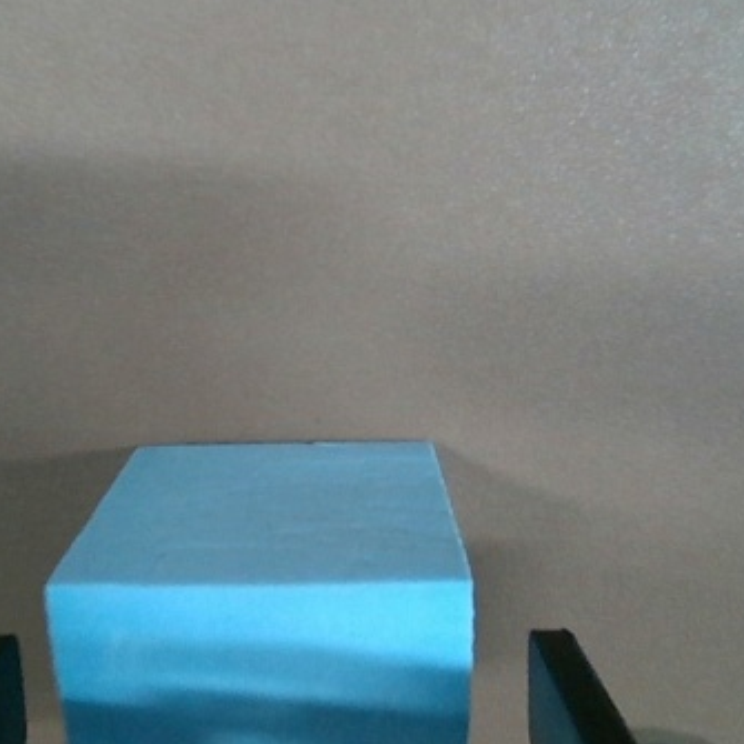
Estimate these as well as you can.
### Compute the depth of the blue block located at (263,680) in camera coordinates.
About 0.122 metres from the camera.

